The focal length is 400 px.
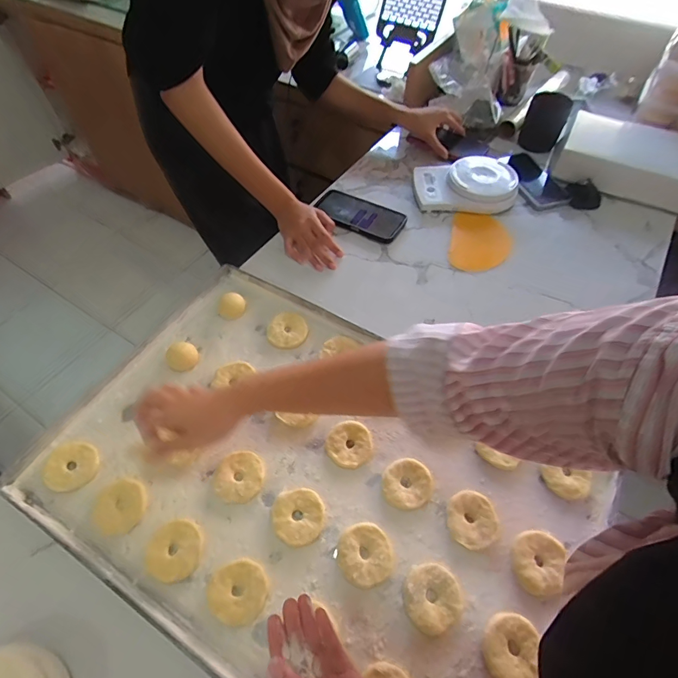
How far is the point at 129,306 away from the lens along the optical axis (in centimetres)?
173.4

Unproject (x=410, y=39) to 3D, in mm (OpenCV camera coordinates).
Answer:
(187, -783, 1038)

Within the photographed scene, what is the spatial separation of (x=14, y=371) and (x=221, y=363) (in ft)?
4.515

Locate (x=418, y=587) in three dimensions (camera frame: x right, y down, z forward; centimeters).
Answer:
(8.1, 25.2, 40.3)

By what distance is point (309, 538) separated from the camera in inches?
17.04

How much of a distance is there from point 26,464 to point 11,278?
5.549 ft

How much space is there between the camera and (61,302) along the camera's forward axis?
164.6 centimetres

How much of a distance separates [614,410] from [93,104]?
6.837ft

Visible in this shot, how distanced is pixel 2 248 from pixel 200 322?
6.167 ft

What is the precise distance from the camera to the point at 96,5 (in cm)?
133.6

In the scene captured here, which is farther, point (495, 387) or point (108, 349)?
point (108, 349)

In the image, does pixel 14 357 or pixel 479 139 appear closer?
pixel 479 139

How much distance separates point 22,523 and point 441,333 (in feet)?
1.684

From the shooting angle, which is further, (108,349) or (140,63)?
(108,349)

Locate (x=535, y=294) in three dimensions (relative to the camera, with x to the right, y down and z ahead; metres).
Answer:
(0.313, -0.071, 0.635)

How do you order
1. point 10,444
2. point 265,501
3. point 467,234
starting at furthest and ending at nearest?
point 10,444
point 467,234
point 265,501

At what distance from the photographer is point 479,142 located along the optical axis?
85.9 cm

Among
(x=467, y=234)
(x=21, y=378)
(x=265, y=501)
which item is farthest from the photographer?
(x=21, y=378)

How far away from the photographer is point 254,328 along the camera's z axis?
0.593 m

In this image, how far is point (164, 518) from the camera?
17.75 inches

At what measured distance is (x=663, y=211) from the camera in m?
0.713

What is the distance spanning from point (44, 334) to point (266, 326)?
4.685 feet

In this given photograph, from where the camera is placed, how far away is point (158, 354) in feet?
1.856
